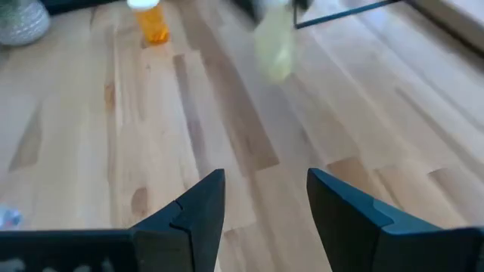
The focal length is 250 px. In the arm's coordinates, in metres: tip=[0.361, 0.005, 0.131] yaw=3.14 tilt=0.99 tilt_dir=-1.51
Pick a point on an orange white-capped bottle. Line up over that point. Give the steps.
Orange white-capped bottle: at (155, 27)
Spot straight below the gripper: (271, 247)
Error right in the image ≈ -0.160 m
Error up in the image ≈ 0.311 m
Image right, in the arm's axes = (cos(yaw), sin(yaw)) = (cos(3.14), sin(3.14)) = (-1.000, 0.002)
Image up, in the arm's axes = (-sin(yaw), cos(yaw)) = (-0.002, -1.000)
Move = error right × image right + error up × image up = -0.160 × (-1.000, 0.002) + 0.311 × (-0.002, -1.000) = (0.159, -0.311) m
New position = tip + move = (0.361, 0.005) + (0.159, -0.311) = (0.520, -0.306) m
Distance to move = √(0.159² + (-0.311)²) = 0.349 m
Lined up already (within 0.02 m)? 0.349 ≥ 0.02, so no
